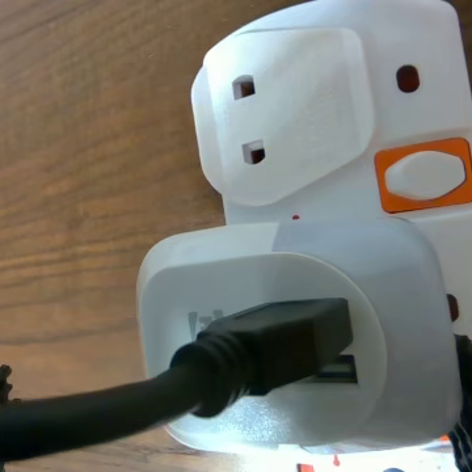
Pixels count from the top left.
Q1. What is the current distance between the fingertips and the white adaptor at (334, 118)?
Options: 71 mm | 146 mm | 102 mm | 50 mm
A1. 71 mm

